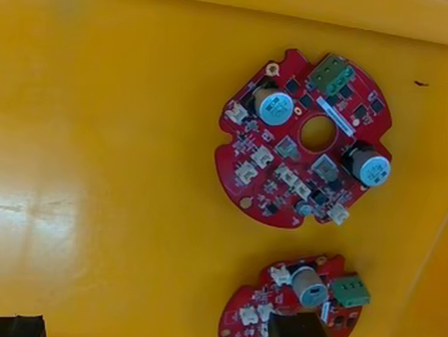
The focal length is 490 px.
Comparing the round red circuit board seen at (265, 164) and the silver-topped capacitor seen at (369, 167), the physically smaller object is the silver-topped capacitor.
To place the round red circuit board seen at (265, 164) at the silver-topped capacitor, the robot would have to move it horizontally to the right in the image.
